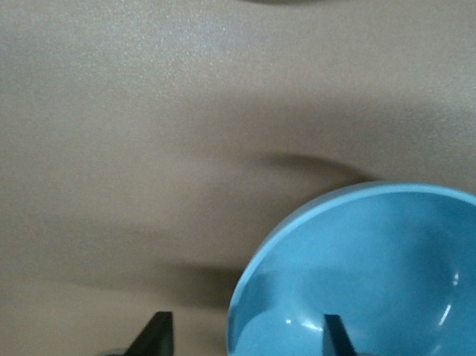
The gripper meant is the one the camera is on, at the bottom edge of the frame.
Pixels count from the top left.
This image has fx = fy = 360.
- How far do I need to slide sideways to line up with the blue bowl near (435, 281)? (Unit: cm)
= right 9.9
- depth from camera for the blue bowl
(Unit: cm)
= 18.9
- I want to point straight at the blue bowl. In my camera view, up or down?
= up
